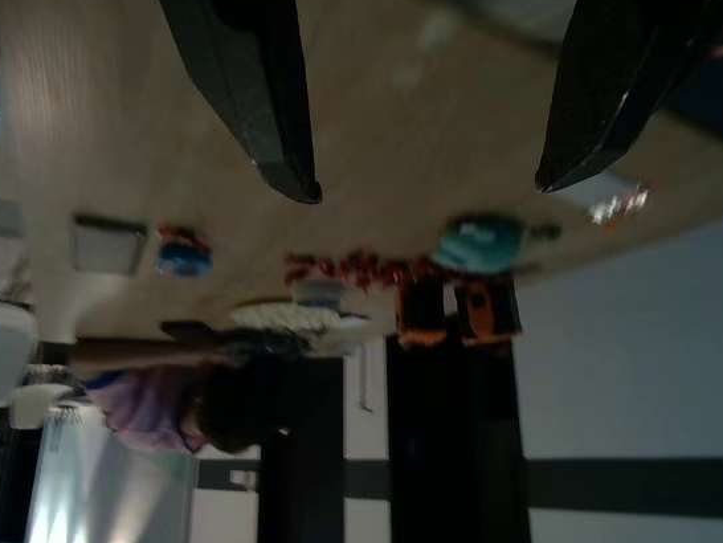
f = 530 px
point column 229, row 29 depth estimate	64 mm.
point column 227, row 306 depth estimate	909 mm.
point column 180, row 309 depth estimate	919 mm.
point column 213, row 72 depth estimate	72 mm.
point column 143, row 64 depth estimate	321 mm.
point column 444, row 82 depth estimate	341 mm.
